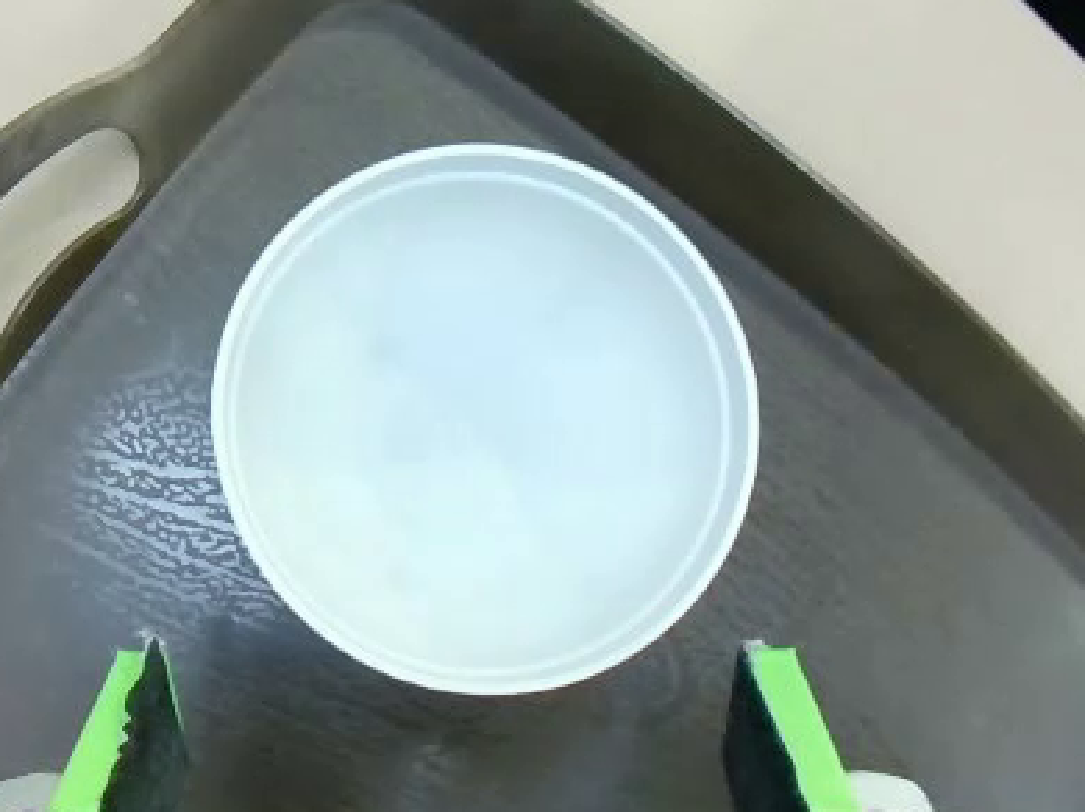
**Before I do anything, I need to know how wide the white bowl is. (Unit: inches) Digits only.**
4.4

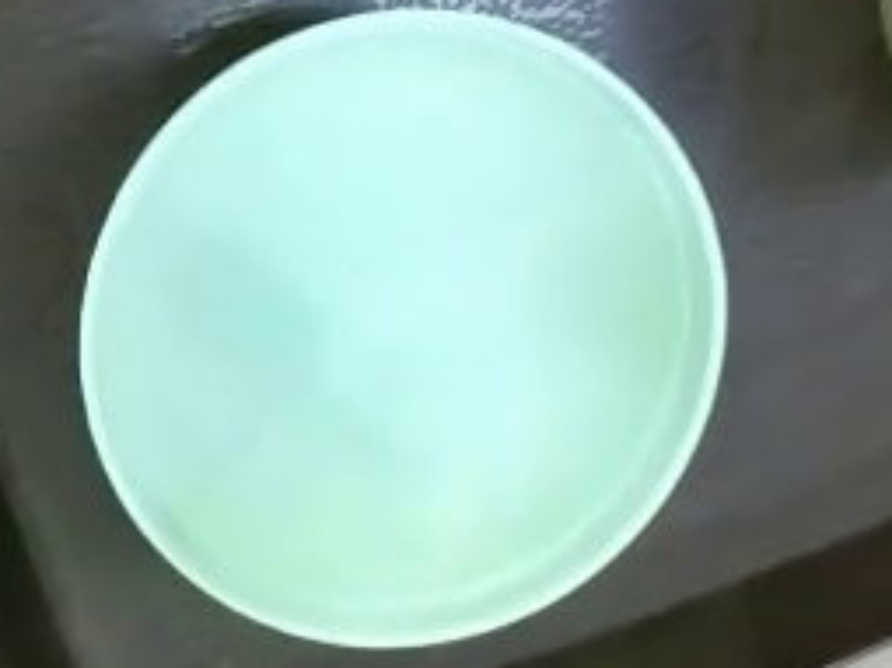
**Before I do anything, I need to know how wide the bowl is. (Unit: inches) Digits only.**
4.5

